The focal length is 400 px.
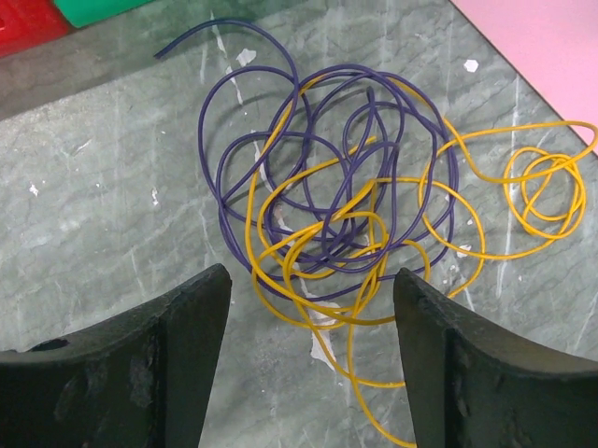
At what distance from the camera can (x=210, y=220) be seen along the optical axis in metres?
0.184

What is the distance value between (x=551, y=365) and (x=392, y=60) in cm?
16.7

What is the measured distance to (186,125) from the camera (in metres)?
0.181

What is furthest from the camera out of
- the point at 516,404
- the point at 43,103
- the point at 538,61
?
the point at 538,61

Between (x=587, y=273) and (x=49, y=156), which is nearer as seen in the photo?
(x=49, y=156)

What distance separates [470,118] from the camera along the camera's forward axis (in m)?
0.200

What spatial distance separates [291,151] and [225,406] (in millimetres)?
123

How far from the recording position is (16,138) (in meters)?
0.171

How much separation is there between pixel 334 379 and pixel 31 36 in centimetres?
18.6

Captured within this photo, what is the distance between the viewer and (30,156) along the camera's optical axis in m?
0.172

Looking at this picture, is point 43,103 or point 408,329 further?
point 43,103

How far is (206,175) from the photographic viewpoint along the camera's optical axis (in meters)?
0.181

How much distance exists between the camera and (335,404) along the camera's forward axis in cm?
19.8

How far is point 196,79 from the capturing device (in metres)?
0.180

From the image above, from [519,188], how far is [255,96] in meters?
0.144

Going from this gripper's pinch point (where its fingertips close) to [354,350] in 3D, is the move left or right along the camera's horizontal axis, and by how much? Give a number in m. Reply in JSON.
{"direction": "right", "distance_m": 0.023}

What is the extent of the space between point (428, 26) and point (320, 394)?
189mm

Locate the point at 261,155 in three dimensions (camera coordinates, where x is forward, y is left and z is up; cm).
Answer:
(17.2, 1.6, 2.9)

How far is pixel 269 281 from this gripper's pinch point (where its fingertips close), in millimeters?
35

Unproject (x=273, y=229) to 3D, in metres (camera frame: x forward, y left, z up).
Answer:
(0.177, 0.011, -0.002)

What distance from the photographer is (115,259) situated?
0.588 ft

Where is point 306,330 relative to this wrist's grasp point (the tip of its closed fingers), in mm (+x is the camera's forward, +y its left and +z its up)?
(45, 0, -33)

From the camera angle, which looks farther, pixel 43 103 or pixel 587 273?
pixel 587 273

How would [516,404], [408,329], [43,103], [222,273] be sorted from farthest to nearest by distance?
1. [43,103]
2. [222,273]
3. [408,329]
4. [516,404]

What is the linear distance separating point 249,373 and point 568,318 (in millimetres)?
177

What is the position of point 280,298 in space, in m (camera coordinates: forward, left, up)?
(0.191, 0.008, -0.035)

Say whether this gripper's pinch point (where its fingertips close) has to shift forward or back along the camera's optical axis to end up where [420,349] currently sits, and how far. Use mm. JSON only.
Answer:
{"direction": "back", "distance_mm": 45}
